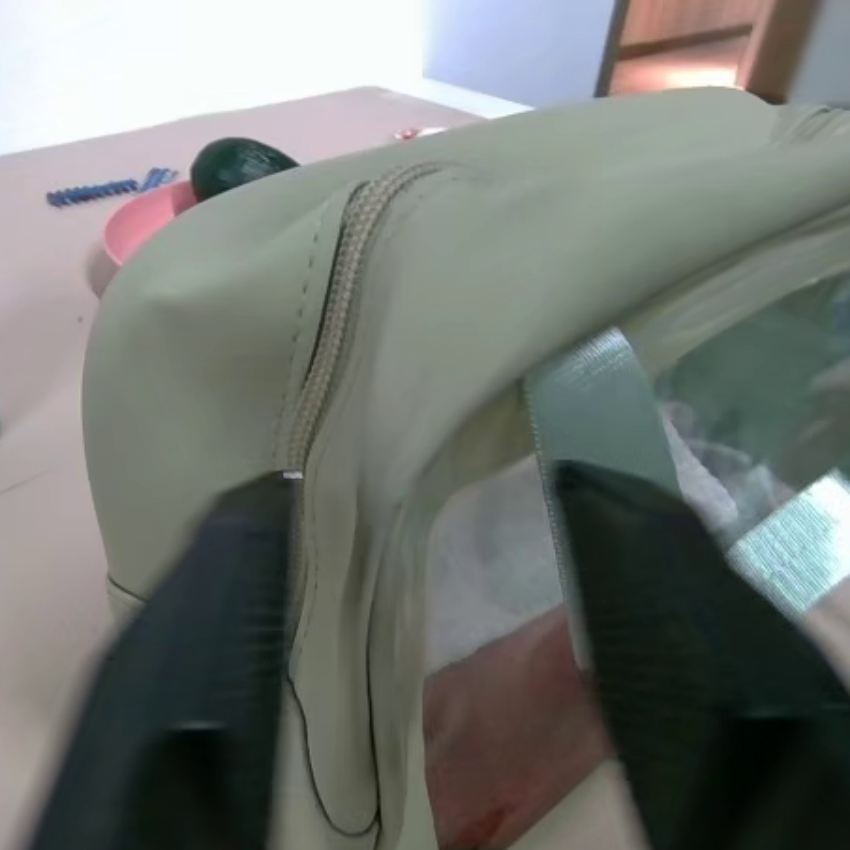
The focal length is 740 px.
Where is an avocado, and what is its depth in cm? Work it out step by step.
Pixel: (226, 164)
Opposite edges: (192, 177), (271, 148)
Size in the image = √((271 - 192)² + (177 - 148)²) = 84 px
Actual size ≈ 5.6 cm
Distance from the camera = focal length · actual size / size in the image = 740 · 5.6 / 84 = 49.3 cm
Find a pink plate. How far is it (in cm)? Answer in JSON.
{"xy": [134, 224], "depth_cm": 47.0}
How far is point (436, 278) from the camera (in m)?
0.12
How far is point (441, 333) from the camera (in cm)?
11.2
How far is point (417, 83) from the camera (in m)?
0.90
